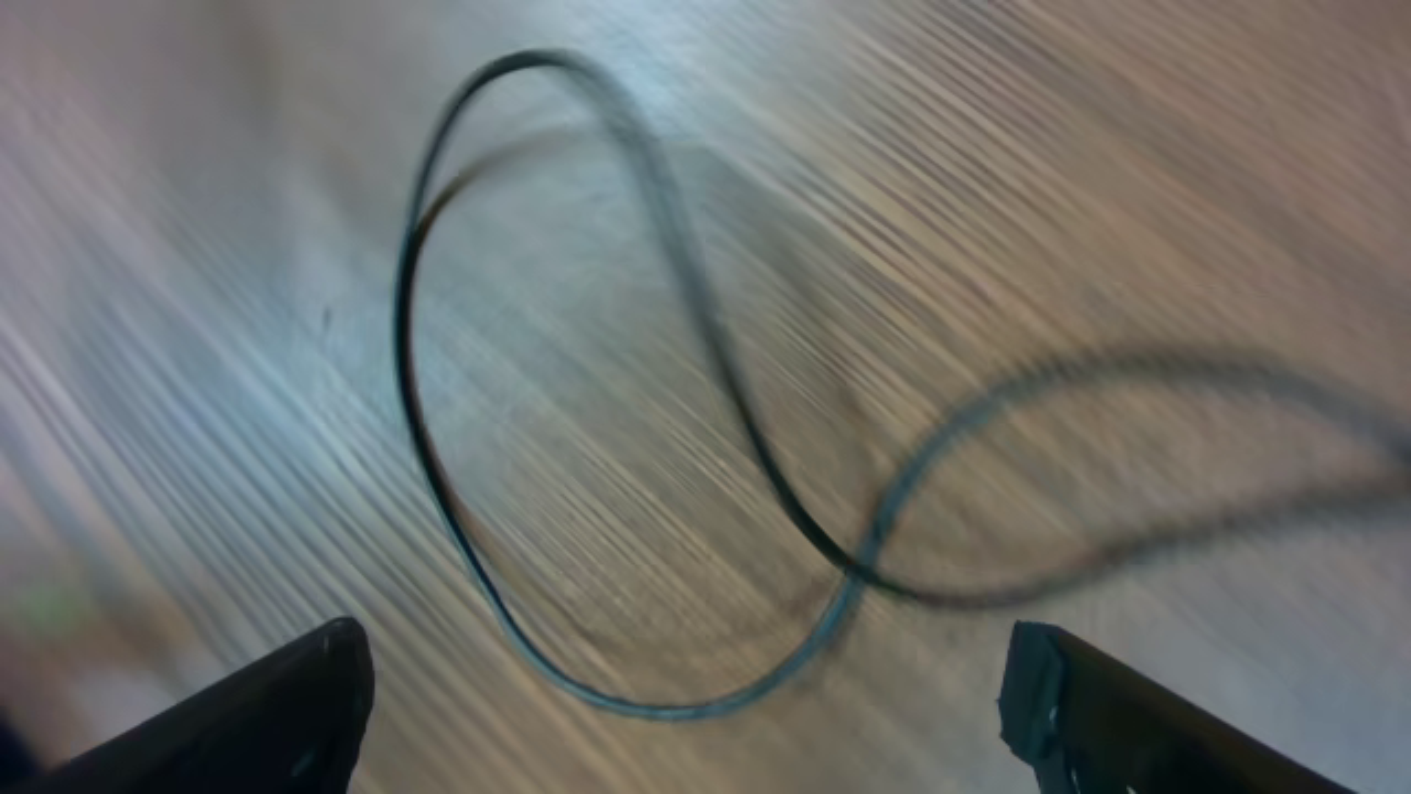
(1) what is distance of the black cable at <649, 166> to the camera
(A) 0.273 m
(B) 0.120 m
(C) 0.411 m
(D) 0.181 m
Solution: (D)
